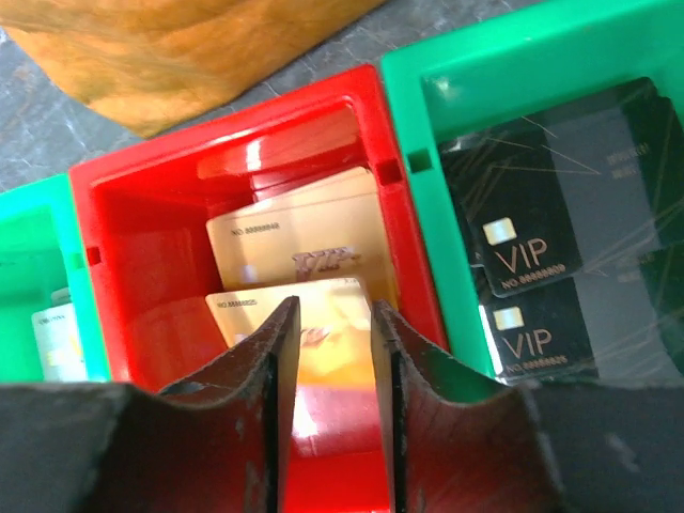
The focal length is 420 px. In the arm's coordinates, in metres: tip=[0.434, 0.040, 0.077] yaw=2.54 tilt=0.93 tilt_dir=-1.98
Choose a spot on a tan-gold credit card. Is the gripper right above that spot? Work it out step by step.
Tan-gold credit card: pixel (336, 360)
Spot straight below the gripper: (351, 300)
Error right in the picture ≈ -0.009 m
Error up in the picture ≈ -0.028 m
Picture right, in the arm's axes = (cos(yaw), sin(yaw)) = (cos(2.54), sin(2.54)) = (-0.824, 0.566)
Picture up, in the arm's axes = (-sin(yaw), cos(yaw)) = (-0.566, -0.824)
Move = error right * picture right + error up * picture up = -0.009 * (-0.824, 0.566) + (-0.028) * (-0.566, -0.824) = (0.023, 0.018) m
Target = tip + move = (0.434, 0.040) + (0.023, 0.018) = (0.457, 0.058) m
Length of the move = sqrt(0.023^2 + 0.018^2) = 0.029 m
Lined up (within 0.02 m)? 0.029 >= 0.02, so no
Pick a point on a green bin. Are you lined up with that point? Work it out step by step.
Green bin: pixel (526, 61)
Spot straight below the gripper: (351, 300)
Error right in the picture ≈ 0.063 m
Error up in the picture ≈ 0.077 m
Picture right, in the arm's axes = (cos(yaw), sin(yaw)) = (cos(2.54), sin(2.54)) = (-0.824, 0.566)
Picture up, in the arm's axes = (-sin(yaw), cos(yaw)) = (-0.566, -0.824)
Move = error right * picture right + error up * picture up = 0.063 * (-0.824, 0.566) + 0.077 * (-0.566, -0.824) = (-0.095, -0.028) m
Target = tip + move = (0.434, 0.040) + (-0.095, -0.028) = (0.339, 0.012) m
Length of the move = sqrt((-0.095)^2 + (-0.028)^2) = 0.099 m
Lined up (within 0.02 m)? 0.099 >= 0.02, so no
